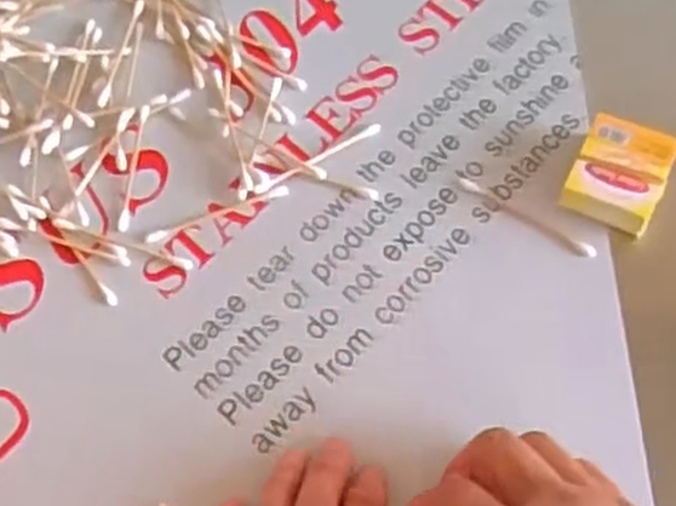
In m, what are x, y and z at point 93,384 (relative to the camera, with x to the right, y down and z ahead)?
(-0.111, 0.060, 0.415)

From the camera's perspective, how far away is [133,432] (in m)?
0.404

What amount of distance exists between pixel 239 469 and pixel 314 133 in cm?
17.0

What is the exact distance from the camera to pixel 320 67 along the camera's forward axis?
475 millimetres

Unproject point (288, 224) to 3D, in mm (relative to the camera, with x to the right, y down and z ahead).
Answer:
(-24, -14, 439)

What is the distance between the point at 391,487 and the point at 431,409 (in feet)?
0.127

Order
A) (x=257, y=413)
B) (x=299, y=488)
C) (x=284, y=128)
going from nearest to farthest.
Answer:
(x=299, y=488) → (x=257, y=413) → (x=284, y=128)

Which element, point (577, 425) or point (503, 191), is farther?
point (503, 191)

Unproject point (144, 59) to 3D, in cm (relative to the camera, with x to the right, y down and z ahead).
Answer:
(-10.3, -10.3, 48.2)

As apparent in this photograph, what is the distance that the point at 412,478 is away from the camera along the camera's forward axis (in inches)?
15.06

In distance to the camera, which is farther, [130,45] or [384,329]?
[130,45]

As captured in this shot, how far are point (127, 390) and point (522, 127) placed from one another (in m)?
0.229

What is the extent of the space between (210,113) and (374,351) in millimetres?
149

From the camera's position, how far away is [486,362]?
15.88 inches

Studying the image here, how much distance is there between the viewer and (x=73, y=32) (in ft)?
1.616

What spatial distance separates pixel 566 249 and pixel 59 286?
0.240 m

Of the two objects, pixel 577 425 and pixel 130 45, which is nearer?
pixel 577 425

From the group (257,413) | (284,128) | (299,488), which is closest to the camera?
(299,488)

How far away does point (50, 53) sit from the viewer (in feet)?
1.524

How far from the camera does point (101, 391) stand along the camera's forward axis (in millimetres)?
413

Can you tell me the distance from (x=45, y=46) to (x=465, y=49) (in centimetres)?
21.6

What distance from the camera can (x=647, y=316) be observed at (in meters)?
0.418

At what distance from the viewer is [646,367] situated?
41.2cm
